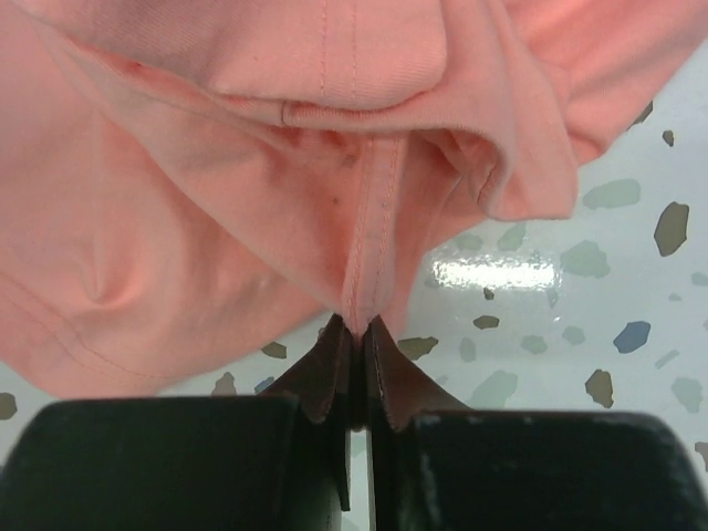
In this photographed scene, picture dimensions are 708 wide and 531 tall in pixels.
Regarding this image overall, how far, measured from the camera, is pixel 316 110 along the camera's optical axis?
97 millimetres

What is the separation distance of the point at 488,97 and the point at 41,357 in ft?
0.613

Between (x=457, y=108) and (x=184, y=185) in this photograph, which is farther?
(x=184, y=185)

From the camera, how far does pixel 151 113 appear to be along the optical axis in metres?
0.117

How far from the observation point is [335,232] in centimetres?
13.9

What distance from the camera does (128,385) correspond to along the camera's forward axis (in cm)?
16.7

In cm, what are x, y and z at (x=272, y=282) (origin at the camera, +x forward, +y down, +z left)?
(16.6, 0.4, 3.4)

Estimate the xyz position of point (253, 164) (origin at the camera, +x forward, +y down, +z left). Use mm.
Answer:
(126, -31, 32)

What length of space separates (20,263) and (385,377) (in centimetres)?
17.1

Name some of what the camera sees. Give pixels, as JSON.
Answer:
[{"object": "crumpled salmon-pink cloth t-shirt", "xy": [199, 220]}]

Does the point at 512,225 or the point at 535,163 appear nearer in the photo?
the point at 535,163

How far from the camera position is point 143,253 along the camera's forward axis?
0.164 meters

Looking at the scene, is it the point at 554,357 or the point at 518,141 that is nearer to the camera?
the point at 518,141

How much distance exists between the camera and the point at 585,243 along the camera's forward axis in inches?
6.59

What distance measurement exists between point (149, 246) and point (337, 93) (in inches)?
4.18

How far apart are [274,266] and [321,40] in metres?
0.070

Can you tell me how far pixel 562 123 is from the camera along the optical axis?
12.5 cm

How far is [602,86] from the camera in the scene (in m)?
0.137
